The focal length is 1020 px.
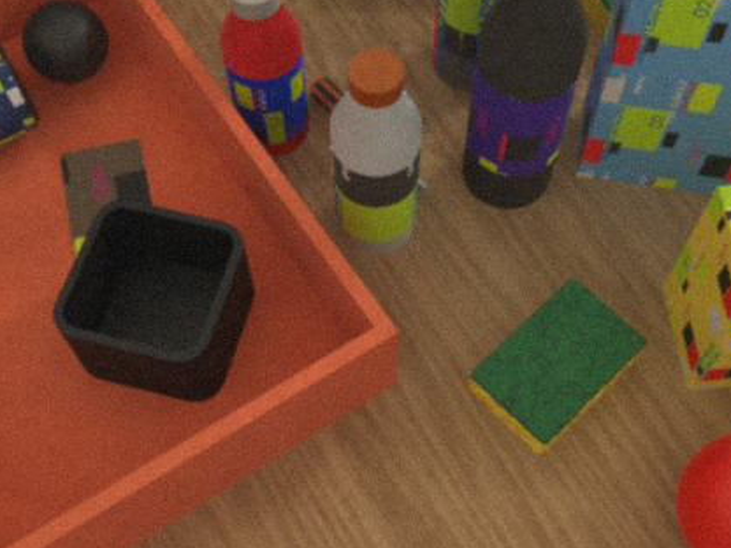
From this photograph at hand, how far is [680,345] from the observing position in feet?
2.012

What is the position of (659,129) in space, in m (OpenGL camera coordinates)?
(0.182, 0.089, -0.620)

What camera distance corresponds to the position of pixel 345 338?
624mm

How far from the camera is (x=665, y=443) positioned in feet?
1.947

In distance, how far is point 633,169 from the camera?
0.662m

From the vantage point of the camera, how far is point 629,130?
0.627 meters

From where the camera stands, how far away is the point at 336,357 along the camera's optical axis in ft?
1.772

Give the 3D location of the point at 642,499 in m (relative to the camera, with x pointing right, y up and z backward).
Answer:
(0.159, -0.129, -0.578)

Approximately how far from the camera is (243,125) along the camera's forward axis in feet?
2.003

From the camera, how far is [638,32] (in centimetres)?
55.0

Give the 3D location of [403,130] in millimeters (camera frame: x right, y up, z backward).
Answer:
(21, 78, -555)

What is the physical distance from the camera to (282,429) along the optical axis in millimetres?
561
